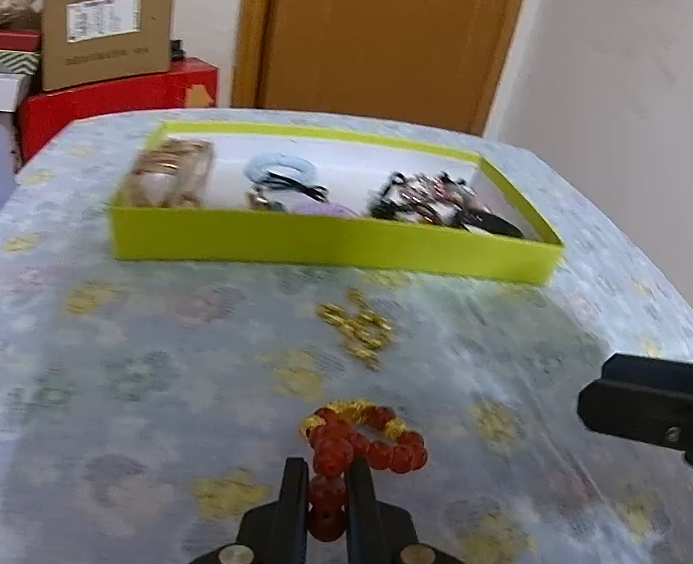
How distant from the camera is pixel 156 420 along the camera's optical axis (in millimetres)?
151

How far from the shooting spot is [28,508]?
0.11m

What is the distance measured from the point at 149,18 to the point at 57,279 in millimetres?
696

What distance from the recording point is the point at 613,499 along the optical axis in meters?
0.16

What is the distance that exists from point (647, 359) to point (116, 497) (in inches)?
8.41

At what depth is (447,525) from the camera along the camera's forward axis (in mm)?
138

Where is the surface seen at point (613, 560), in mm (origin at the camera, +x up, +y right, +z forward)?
(-110, 116, 132)

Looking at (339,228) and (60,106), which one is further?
(60,106)

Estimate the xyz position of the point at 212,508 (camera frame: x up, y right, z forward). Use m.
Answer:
(-0.075, -0.045, 0.129)

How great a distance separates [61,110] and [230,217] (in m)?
0.67

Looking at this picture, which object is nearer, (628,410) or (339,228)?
(628,410)

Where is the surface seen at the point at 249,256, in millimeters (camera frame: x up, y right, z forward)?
(14, -53, 239)

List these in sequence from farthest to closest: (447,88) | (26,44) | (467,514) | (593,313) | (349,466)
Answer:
(447,88)
(26,44)
(593,313)
(467,514)
(349,466)

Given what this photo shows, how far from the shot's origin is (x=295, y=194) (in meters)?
0.31

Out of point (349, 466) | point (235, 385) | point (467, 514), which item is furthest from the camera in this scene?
point (235, 385)

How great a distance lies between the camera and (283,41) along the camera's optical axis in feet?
3.08

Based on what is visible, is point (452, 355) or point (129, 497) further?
point (452, 355)

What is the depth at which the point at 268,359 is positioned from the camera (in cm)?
18.8

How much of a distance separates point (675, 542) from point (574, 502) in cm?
7.0

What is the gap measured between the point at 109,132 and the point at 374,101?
936 millimetres

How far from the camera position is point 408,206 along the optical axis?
29.1cm

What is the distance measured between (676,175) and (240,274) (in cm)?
125.5

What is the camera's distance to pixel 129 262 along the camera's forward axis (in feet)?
0.74
